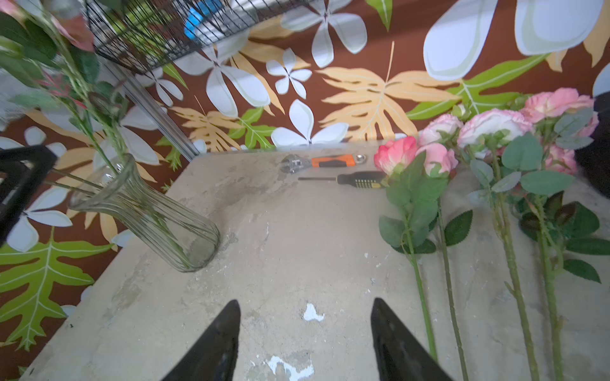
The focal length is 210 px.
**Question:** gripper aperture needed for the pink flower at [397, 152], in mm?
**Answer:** 39 mm.

